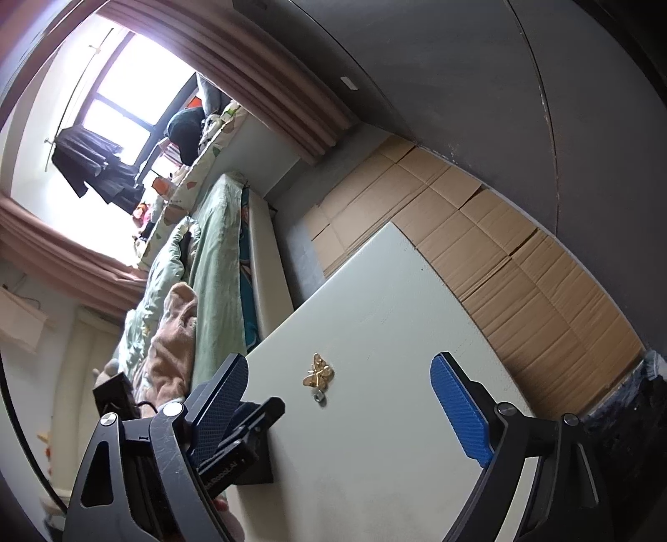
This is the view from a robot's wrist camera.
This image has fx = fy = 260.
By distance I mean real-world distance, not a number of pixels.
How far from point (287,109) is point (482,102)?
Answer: approx 115.9 cm
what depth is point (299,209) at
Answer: About 143.3 cm.
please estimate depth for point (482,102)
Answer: About 37.7 cm from the camera.
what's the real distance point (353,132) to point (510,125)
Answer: It comes to 126.8 cm.
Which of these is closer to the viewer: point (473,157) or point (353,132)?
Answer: Point (473,157) is in front.
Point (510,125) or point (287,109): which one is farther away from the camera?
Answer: I'd go with point (287,109).
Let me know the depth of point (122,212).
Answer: It's 181.5 cm away.
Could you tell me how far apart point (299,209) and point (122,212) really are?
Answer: Looks like 199.3 cm.
